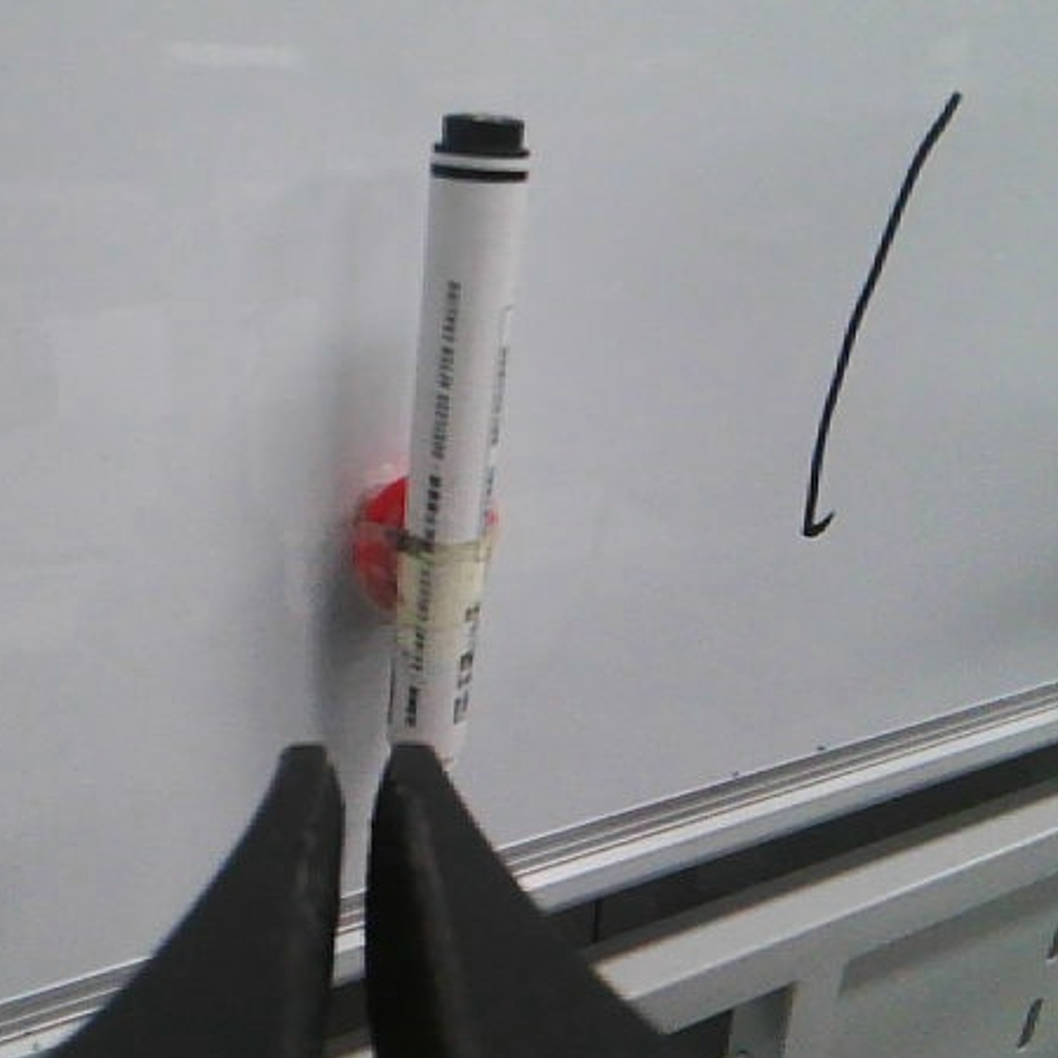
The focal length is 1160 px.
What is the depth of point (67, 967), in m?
0.224
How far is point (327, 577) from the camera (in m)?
0.219
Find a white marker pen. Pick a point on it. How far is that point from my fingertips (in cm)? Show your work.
Where the fingertips would meet: at (356, 827), depth ≈ 11.6 cm
White marker pen: at (478, 198), depth ≈ 17.3 cm
Ahead = object depth - fingertip depth = 17.3 - 11.6 = 5.7 cm
Right of the fingertips ≈ 1.8 cm
Down from the fingertips ≈ -7.8 cm
Straight-line distance = √(ahead² + right² + down²) = √(5.7² + 1.8² + (-7.8)²) = 9.8 cm
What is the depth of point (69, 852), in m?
0.214
